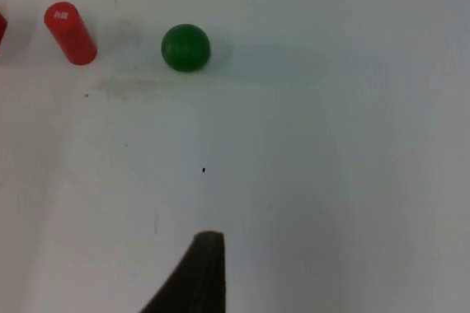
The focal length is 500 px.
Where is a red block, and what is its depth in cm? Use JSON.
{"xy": [63, 22], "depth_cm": 41.9}
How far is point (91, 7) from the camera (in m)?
0.498
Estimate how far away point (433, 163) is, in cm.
43.0
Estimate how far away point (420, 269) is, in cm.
39.5
